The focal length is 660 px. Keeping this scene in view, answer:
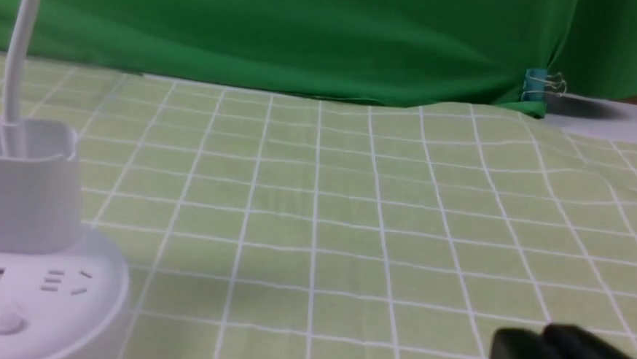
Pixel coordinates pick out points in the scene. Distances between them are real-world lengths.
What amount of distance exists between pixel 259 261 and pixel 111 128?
17.4cm

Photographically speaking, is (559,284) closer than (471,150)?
Yes

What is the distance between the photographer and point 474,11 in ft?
1.768

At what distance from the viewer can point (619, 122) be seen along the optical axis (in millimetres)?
582

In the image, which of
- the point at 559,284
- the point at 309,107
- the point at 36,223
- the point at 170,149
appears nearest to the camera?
the point at 36,223

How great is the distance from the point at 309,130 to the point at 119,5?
0.195 metres

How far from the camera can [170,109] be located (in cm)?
49.7

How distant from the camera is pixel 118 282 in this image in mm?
290

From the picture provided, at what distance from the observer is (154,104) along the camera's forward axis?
1.641 ft

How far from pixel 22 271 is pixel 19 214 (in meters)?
0.025

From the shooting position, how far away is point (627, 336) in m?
0.341

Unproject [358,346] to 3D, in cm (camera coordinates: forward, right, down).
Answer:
(31.1, 1.9, 7.9)

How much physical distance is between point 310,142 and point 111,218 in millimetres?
165

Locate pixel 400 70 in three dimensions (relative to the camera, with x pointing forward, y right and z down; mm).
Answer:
(562, 69, -92)

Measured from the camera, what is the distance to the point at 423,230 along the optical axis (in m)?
0.402

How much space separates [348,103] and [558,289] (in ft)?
0.807

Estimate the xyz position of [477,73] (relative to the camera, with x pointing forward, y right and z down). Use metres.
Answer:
(0.563, 0.133, -0.089)

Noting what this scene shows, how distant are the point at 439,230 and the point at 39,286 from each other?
0.763ft

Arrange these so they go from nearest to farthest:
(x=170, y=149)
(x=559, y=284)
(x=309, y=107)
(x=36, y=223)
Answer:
(x=36, y=223) → (x=559, y=284) → (x=170, y=149) → (x=309, y=107)

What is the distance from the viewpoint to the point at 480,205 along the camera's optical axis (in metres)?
0.433

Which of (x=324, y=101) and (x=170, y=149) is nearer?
(x=170, y=149)

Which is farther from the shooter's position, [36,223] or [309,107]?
[309,107]

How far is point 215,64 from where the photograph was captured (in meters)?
0.556
